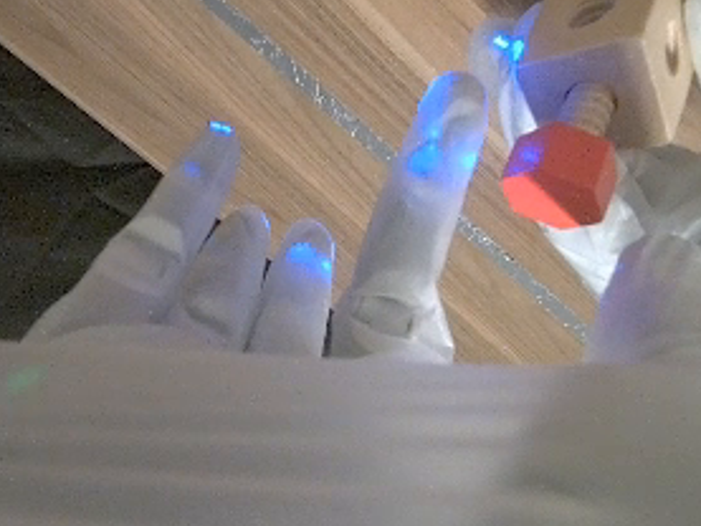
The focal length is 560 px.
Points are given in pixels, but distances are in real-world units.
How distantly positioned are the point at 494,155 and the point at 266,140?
0.626 feet

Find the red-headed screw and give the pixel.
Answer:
(558, 178)

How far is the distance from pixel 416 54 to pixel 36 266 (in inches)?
15.71

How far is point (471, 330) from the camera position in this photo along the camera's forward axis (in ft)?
1.877

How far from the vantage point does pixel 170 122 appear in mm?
517

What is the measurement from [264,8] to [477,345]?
0.369m

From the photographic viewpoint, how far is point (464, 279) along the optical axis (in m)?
0.510

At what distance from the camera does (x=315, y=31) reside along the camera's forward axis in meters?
0.369

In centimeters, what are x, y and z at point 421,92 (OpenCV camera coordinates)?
(4.3, -10.0, 37.1)

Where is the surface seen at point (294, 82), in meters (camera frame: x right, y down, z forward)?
(-0.042, -0.120, 0.411)

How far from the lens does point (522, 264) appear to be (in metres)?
0.463

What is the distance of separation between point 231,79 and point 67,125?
231 millimetres

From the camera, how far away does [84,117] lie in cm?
56.6

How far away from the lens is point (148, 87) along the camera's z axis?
1.600 feet

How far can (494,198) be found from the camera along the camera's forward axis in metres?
0.417
